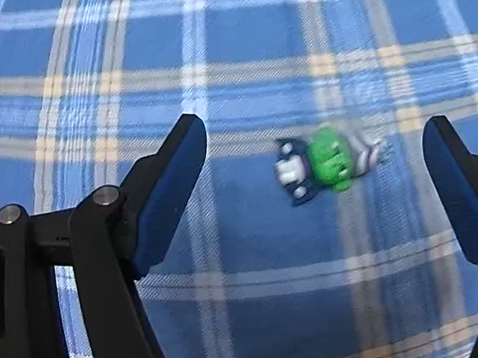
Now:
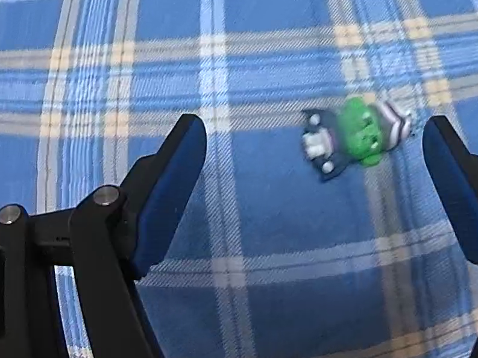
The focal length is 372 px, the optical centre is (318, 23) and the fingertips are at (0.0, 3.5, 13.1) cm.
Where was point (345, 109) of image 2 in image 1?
[317, 138]
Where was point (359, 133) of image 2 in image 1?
[328, 161]
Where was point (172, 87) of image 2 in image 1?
[156, 115]
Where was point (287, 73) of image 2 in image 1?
[264, 102]
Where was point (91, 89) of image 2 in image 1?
[82, 116]
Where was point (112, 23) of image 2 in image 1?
[100, 53]
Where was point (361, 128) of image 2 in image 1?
[330, 157]
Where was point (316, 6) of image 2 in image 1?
[292, 36]
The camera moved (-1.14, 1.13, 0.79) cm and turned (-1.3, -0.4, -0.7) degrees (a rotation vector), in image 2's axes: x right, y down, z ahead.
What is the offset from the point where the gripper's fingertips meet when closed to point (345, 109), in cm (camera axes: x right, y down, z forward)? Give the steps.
Match in image 1: (317, 138)
Lens distortion: small
Corrected for the turn = (317, 138) rotated by (1.3, 0.4, 0.7) degrees = (318, 129)
Shift in x = 318 - 345 = -27 px
Pixels from centre = 318 - 318 = 0 px
Depth = (focal length * move right - pixels from centre * move ahead) / shift = (372 * (-1.14) - 0 * 0.79) / (-27) = (-424.08 - 0) / (-27) = -424.08 / (-27) = 15.7 cm
Right of the camera = (x - centre x) * depth / focal length = (345 - 318) * 15.7 / 372 = 1.1 cm
Down from the camera = (y - centre y) * depth / focal length = (109 - 23) * 15.7 / 372 = 3.6 cm
Offset = (right, down, depth) - fingertips = (1.1, 3.6, 15.7) - (0.0, 3.5, 13.1) = (1.1, 0.1, 2.6) cm
Between the fingers? no
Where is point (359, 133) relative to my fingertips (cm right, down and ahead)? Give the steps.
Match in image 1: (328, 161)
Lens distortion: small
Corrected for the turn = (328, 161) rotated by (1.3, 0.4, 0.7) degrees = (329, 152)
Shift in x = 329 - 359 = -30 px
Pixels from centre = 329 - 318 = 11 px
Depth = (focal length * move right - pixels from centre * move ahead) / shift = (372 * (-1.14) - 11 * 0.79) / (-30) = (-424.08 - 8.69) / (-30) = -432.77 / (-30) = 14.4 cm
Right of the camera = (x - centre x) * depth / focal length = (359 - 318) * 14.4 / 372 = 1.6 cm
Down from the camera = (y - centre y) * depth / focal length = (133 - 23) * 14.4 / 372 = 4.3 cm
Offset = (right, down, depth) - fingertips = (1.6, 4.3, 14.4) - (0.0, 3.5, 13.1) = (1.6, 0.8, 1.3) cm
Between the fingers? maybe
